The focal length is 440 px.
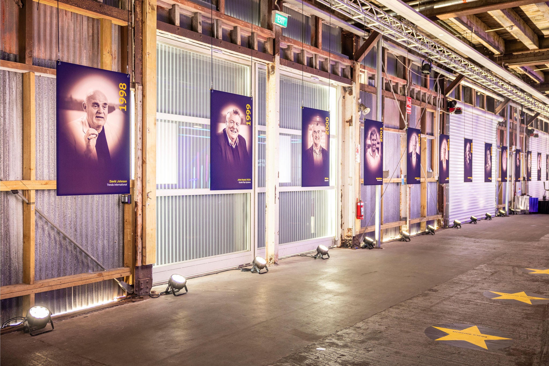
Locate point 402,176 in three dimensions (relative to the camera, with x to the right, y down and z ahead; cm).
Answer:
(415, -20, 1420)

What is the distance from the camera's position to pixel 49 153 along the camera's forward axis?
5715 mm

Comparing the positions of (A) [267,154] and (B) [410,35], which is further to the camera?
(B) [410,35]

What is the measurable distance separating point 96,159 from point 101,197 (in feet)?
2.06

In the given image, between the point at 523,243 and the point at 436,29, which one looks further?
the point at 523,243

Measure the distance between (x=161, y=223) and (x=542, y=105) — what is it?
2173cm

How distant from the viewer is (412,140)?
45.9ft

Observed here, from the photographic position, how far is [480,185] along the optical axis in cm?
2050

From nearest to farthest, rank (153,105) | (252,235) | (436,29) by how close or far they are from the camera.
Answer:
(153,105) → (252,235) → (436,29)

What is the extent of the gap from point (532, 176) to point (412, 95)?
58.4ft

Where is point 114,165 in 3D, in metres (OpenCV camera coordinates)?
(-2.24, -0.25, 6.11)

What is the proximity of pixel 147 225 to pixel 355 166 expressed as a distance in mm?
6559

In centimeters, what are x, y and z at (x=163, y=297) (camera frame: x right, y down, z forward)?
(-167, 173, 661)

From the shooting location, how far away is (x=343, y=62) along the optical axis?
37.5ft

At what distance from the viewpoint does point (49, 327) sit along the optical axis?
5.23m

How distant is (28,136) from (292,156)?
6096 mm

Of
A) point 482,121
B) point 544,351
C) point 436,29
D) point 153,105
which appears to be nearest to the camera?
point 544,351

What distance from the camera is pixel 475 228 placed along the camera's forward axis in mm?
16641

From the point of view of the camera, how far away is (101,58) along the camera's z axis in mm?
6195

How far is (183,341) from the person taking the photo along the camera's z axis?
4.83m

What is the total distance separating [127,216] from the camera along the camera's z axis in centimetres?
650

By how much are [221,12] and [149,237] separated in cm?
427
